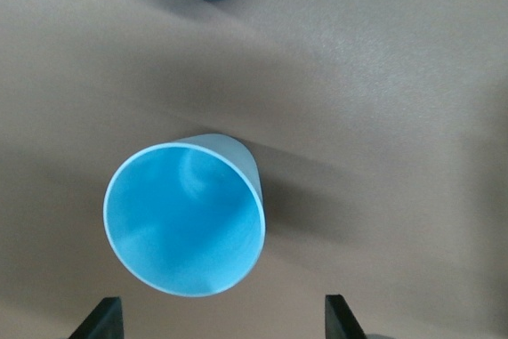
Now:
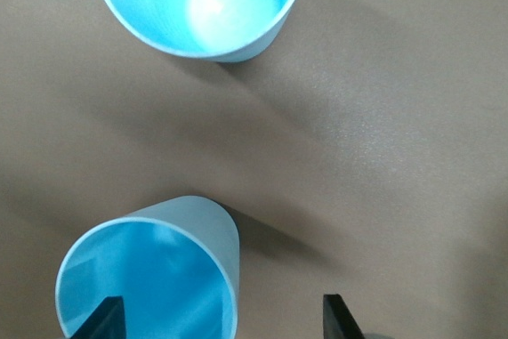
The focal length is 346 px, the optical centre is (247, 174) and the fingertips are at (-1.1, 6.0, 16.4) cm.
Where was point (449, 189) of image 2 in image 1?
[449, 85]
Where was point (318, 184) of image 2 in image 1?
[323, 103]
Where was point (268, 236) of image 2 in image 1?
[284, 161]
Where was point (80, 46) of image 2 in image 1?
[77, 11]
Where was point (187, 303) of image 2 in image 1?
[221, 230]
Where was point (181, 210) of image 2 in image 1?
[201, 140]
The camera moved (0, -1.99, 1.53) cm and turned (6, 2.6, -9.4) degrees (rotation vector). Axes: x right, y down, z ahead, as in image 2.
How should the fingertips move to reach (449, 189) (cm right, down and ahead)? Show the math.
Match in image 1: (449, 85)
Lens distortion: small
Corrected for the turn = (449, 85) rotated by (-6, -2.6, 9.4) degrees = (434, 156)
Shift in y = 156 - 189 = -33 px
Pixels from centre = 156 - 174 = -18 px
Depth = (focal length · move down - pixels from centre · move ahead) / shift = (346 · (-1.99) - (-18) · 1.53) / (-33) = (-688.54 - (-27.54)) / (-33) = -661 / (-33) = 20.0 cm
Right of the camera ≈ 11.8 cm
Down from the camera ≈ 0.8 cm
From the fingertips = (right, down, depth) - fingertips = (11.8, 0.8, 20.0) - (-1.1, 6.0, 16.4) = (12.9, -5.2, 3.6) cm
Between the fingers? no
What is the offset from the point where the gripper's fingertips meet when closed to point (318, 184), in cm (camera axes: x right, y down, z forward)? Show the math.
Match in image 1: (323, 103)
Lens distortion: small
Corrected for the turn = (323, 103) rotated by (-6, -2.6, 9.4) degrees = (313, 152)
Shift in y = 152 - 184 = -32 px
Pixels from centre = 152 - 174 = -22 px
Depth = (focal length · move down - pixels from centre · move ahead) / shift = (346 · (-1.99) - (-22) · 1.53) / (-32) = (-688.54 - (-33.66)) / (-32) = -654.88 / (-32) = 20.5 cm
Right of the camera = (x - centre x) · depth / focal length = (318 - 247) · 20.5 / 346 = 4.2 cm
Down from the camera = (y - centre y) · depth / focal length = (184 - 174) · 20.5 / 346 = 0.6 cm
From the fingertips = (right, down, depth) - fingertips = (4.2, 0.6, 20.5) - (-1.1, 6.0, 16.4) = (5.3, -5.4, 4.1) cm
Between the fingers? no
